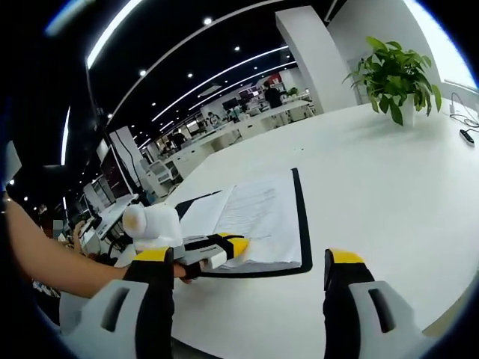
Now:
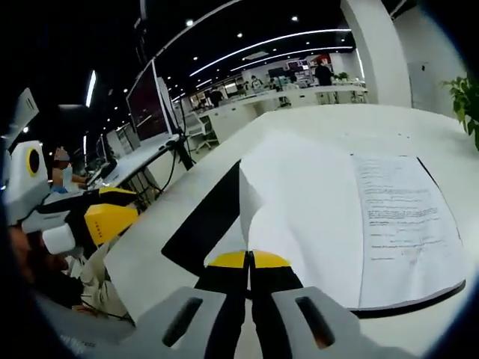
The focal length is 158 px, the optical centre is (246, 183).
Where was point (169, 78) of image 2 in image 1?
[133, 126]
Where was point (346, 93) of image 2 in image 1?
[298, 109]
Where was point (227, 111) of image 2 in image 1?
[188, 154]
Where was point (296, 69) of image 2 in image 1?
[247, 97]
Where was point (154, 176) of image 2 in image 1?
hidden
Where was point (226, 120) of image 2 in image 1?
[187, 162]
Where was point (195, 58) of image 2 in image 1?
[153, 104]
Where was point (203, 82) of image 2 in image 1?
[165, 125]
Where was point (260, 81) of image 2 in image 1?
[216, 116]
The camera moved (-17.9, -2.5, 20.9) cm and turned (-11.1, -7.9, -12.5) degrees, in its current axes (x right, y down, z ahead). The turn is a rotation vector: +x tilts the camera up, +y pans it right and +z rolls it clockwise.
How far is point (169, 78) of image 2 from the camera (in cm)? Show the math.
Same point in image 1: (133, 126)
Lens distortion: too large to triangulate
Depth ≈ 401.0 cm
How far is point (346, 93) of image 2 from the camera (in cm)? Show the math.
Same point in image 1: (298, 109)
Lens distortion: too large to triangulate
Depth ≈ 327.9 cm
